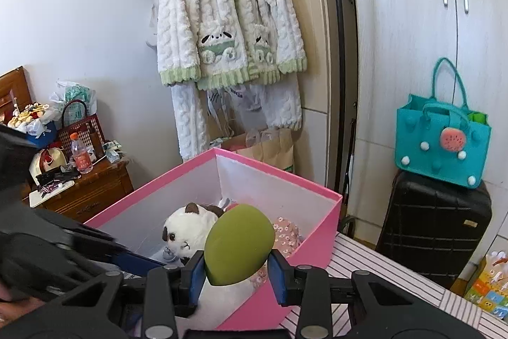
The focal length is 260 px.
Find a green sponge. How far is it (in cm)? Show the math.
Pixel: (240, 241)
Edge pixels: (206, 276), (266, 216)
Size in pixels = √((266 − 206)² + (276 − 216)²) = 85 px
Physical size ≈ 4.4 cm
Distance = focal length × physical size ÷ size in pixels = 260 × 4.4 ÷ 85 = 13.5 cm
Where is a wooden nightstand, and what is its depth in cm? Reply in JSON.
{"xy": [107, 184], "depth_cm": 98.8}
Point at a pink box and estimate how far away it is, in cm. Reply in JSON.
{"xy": [219, 174], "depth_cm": 40.3}
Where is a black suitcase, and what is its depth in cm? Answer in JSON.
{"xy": [434, 224], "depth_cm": 62.3}
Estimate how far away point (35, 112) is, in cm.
81.4
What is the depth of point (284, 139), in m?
1.11
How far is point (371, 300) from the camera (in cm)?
6.6
